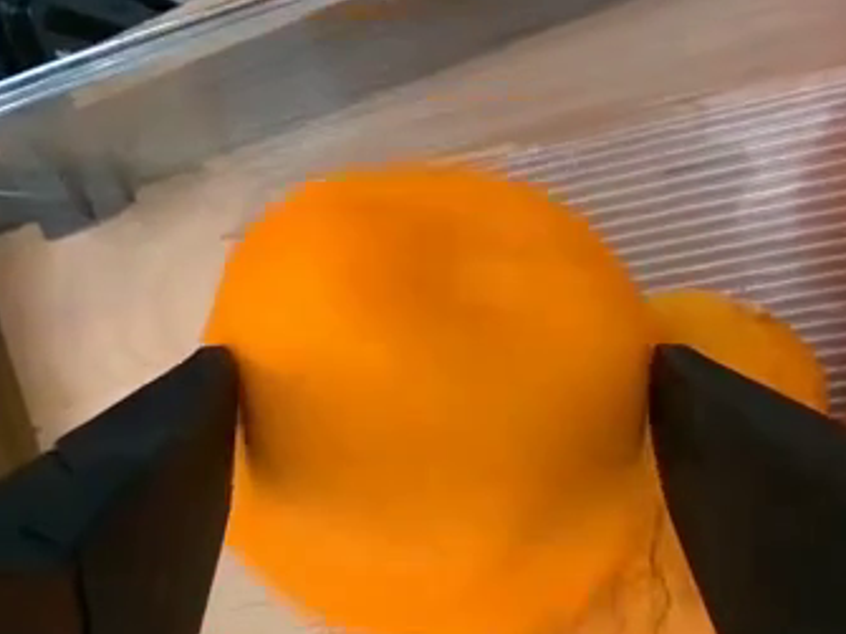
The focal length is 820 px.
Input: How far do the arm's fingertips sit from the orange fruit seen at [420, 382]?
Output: My estimate: 1.5 cm.
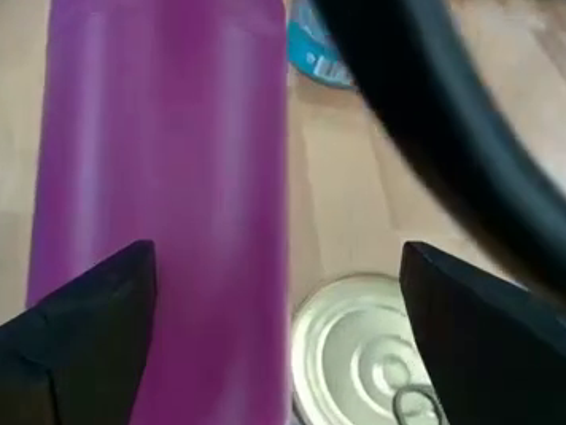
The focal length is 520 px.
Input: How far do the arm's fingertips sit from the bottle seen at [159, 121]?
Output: My estimate: 4.3 cm.
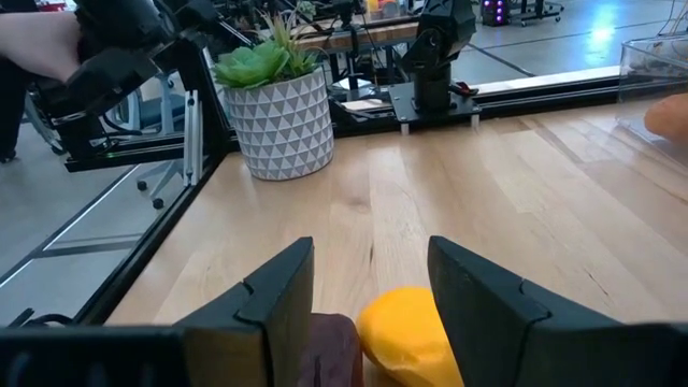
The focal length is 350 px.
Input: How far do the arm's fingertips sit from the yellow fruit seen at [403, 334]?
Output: My estimate: 10.8 cm.
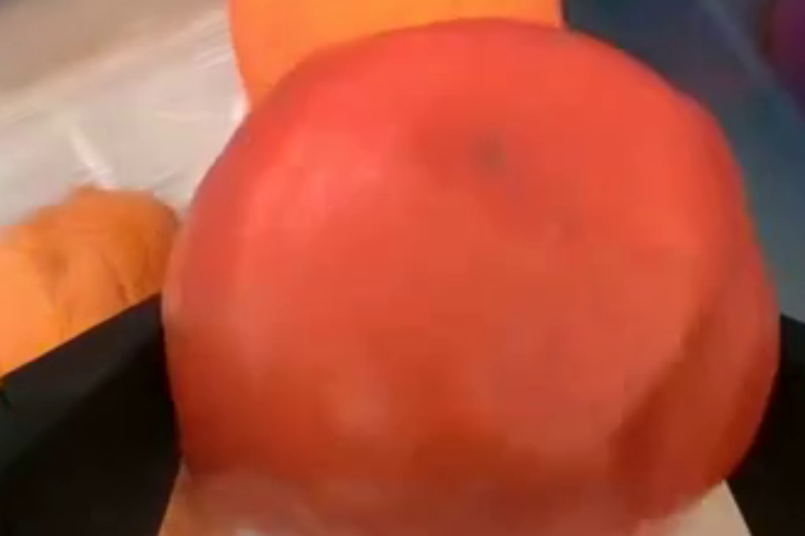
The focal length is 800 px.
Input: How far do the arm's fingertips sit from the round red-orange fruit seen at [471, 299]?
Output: My estimate: 4.0 cm.
